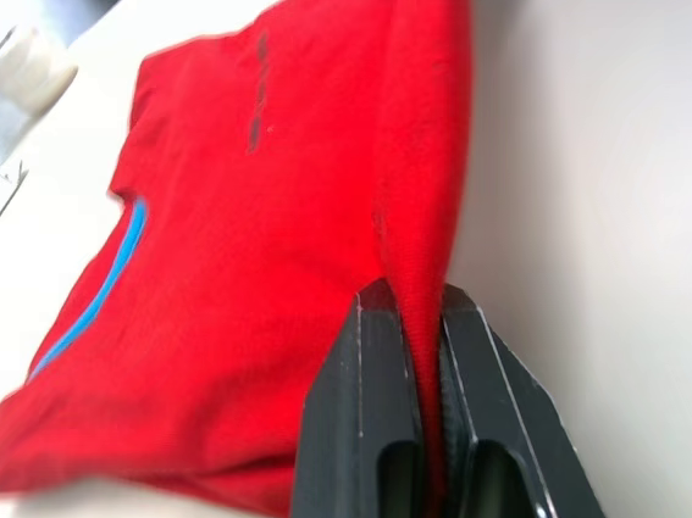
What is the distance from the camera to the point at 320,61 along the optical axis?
7.18 inches

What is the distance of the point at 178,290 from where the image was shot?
161mm

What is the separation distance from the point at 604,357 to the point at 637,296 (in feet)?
0.049

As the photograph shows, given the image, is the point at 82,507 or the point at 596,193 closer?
the point at 596,193

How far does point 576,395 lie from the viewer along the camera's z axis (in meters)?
0.093

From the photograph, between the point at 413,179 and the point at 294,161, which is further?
the point at 294,161

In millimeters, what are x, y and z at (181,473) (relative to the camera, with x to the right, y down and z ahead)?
(-42, 55, 123)

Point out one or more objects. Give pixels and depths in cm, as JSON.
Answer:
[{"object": "red hem", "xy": [420, 266], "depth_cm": 7.7}]

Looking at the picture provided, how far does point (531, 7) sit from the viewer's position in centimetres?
16.6

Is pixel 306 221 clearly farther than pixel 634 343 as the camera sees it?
Yes

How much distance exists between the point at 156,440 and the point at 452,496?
0.096 m

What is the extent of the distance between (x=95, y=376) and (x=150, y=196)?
103 mm

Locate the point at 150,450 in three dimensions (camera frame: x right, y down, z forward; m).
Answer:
(-0.053, 0.052, 0.131)

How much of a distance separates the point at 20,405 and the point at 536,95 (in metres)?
0.236

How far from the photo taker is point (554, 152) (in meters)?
0.127

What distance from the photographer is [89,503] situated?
180mm

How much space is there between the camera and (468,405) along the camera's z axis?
2.37 inches

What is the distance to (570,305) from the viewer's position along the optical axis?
0.103 m
